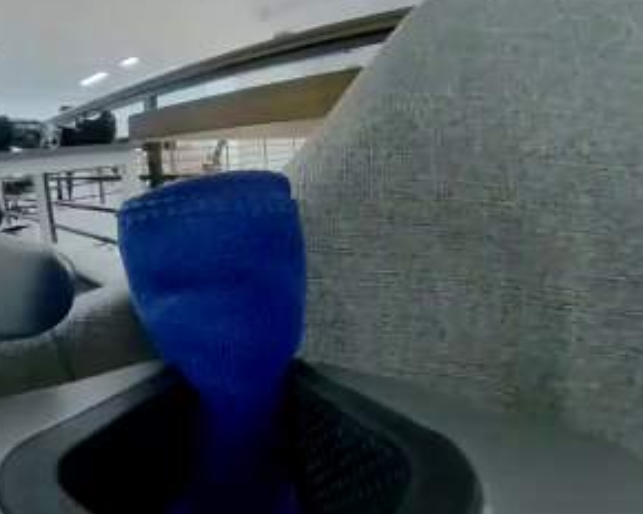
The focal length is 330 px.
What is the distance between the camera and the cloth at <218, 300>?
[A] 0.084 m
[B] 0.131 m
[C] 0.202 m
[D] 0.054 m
A
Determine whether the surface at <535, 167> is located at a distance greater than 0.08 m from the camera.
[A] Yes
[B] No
A
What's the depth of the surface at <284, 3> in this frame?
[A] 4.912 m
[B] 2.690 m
A
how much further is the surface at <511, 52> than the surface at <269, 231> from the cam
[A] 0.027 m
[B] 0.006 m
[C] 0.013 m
A
